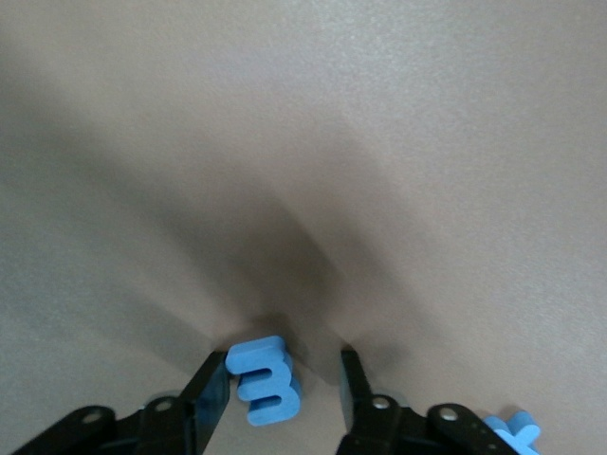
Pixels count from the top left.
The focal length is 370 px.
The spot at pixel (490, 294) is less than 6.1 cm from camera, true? Nope.
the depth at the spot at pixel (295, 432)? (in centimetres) The estimated depth of the spot at pixel (295, 432) from the camera is 16 cm.
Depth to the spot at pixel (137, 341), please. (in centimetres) In camera coordinates, the spot at pixel (137, 341) has a depth of 15 cm.
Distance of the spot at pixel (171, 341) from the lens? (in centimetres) Seen from the camera, the spot at pixel (171, 341) lies at a depth of 15 cm.
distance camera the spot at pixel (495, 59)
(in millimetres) The spot at pixel (495, 59) has a depth from the camera of 118 mm.
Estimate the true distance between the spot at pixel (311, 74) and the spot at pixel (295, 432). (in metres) The distance separating the spot at pixel (311, 74) and the spot at pixel (295, 432) is roughly 0.15 m.
